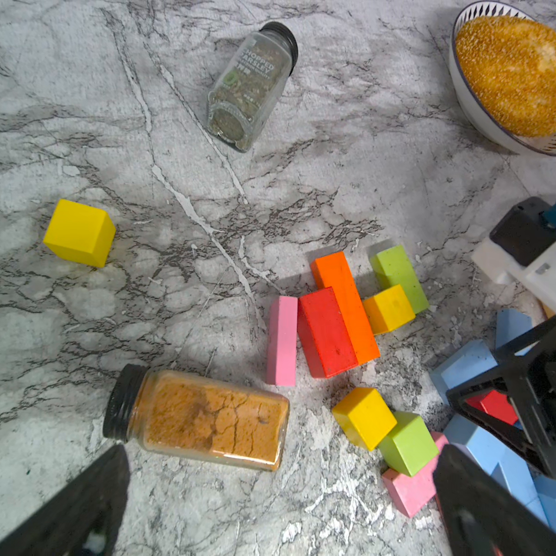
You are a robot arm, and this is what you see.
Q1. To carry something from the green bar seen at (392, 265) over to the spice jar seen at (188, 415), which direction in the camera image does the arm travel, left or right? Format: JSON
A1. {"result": "left"}

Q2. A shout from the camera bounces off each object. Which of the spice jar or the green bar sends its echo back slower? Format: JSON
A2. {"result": "the green bar"}

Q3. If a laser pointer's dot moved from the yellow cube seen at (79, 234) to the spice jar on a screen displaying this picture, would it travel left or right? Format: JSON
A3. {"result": "right"}

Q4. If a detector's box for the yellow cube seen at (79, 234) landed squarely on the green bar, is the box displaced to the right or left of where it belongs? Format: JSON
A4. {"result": "right"}

